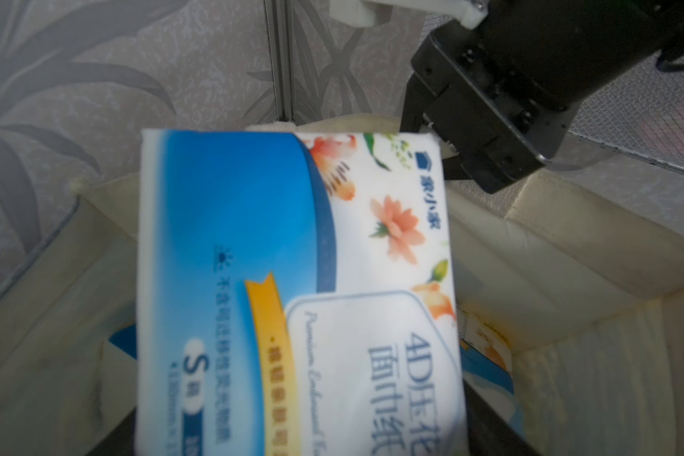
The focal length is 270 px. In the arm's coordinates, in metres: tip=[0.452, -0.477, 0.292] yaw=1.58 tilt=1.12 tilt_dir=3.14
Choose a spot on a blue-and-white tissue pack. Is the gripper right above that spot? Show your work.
Blue-and-white tissue pack: at (298, 287)
Going straight down, the gripper lands at: (318, 366)
Gap right in the image ≈ -0.006 m
Gap up in the image ≈ 0.006 m
Image right, in the arm's axes = (cos(yaw), sin(yaw)) = (cos(1.58), sin(1.58)) = (-0.009, 1.000)
Image up, in the arm's axes = (-sin(yaw), cos(yaw)) = (-1.000, -0.009)
Move = gap right * image right + gap up * image up = -0.006 * (-0.009, 1.000) + 0.006 * (-1.000, -0.009) = (-0.006, -0.006) m
Target = tip + move = (0.452, -0.477) + (-0.006, -0.006) = (0.446, -0.483) m
Length of the move = sqrt((-0.006)^2 + (-0.006)^2) = 0.008 m
Lined up (within 0.02 m)? 0.008 < 0.02, so yes
